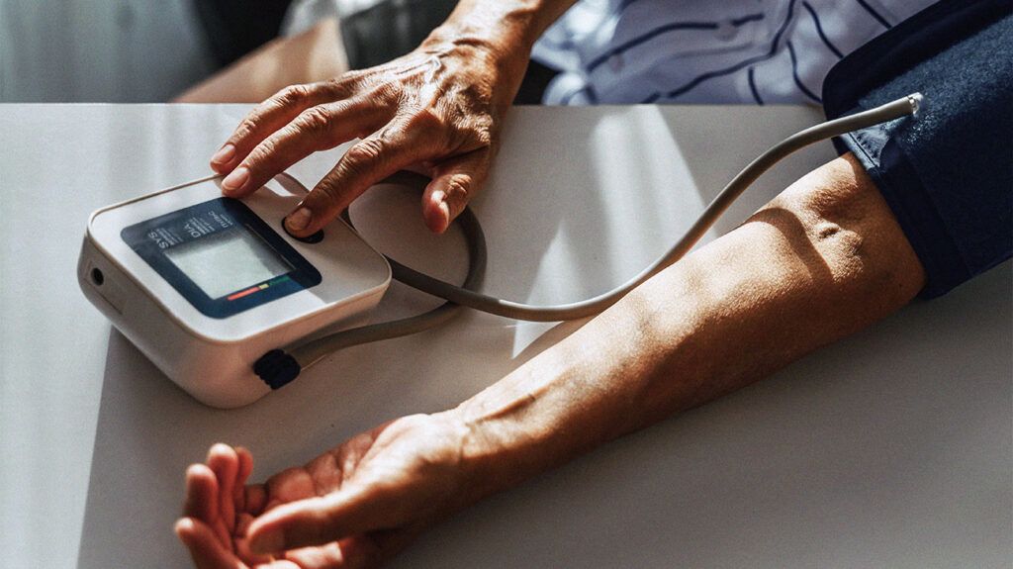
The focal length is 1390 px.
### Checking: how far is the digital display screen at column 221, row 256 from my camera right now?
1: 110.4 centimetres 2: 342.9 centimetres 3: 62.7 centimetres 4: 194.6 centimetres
3

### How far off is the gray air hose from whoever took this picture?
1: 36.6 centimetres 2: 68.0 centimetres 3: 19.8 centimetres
2

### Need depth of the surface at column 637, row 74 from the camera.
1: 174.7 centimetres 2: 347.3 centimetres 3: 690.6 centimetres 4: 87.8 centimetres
4

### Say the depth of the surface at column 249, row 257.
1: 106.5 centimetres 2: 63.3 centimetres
2

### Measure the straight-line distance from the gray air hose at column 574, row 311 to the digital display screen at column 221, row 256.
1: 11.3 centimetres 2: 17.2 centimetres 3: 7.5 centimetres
2

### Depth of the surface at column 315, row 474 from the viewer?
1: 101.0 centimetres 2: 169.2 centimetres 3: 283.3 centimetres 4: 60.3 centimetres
4

